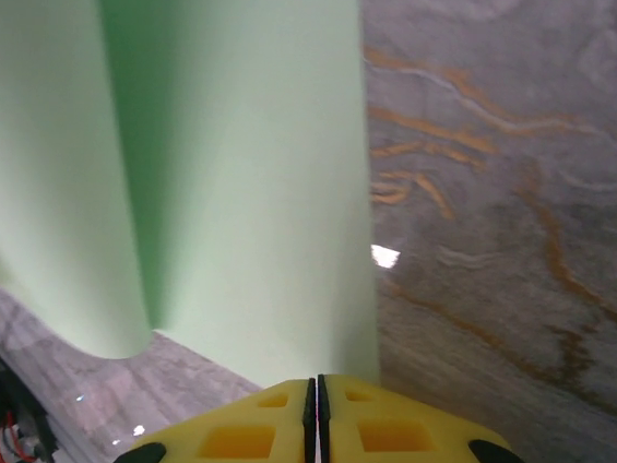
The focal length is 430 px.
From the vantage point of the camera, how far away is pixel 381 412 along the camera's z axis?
7.2cm

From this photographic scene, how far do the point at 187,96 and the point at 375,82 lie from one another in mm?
50

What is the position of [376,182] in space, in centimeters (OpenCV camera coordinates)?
(1.2, -0.8, 7.3)

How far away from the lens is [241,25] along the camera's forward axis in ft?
0.27

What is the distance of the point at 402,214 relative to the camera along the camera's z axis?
0.236ft

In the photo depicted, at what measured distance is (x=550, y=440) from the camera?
0.221 feet

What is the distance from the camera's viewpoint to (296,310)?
0.322ft

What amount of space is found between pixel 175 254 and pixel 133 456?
0.07 m

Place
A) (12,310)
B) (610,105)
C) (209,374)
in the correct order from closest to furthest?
(610,105), (209,374), (12,310)

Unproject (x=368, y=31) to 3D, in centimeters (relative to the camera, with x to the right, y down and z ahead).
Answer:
(0.9, -3.1, 6.5)

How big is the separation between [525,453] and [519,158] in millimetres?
50

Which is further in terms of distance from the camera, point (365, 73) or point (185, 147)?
point (185, 147)

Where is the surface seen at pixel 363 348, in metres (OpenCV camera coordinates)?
(0.011, 0.024, 0.088)

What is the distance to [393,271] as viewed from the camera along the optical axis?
0.08m

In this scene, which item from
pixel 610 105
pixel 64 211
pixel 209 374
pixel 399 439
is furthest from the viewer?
pixel 209 374

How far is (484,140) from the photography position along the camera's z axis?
0.06 meters

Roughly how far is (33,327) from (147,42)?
255 mm

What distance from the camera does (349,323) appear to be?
88 millimetres

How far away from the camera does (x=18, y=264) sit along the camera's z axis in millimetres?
105

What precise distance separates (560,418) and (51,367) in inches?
12.25

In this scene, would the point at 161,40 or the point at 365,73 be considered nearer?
the point at 365,73

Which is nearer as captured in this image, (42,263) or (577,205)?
(577,205)
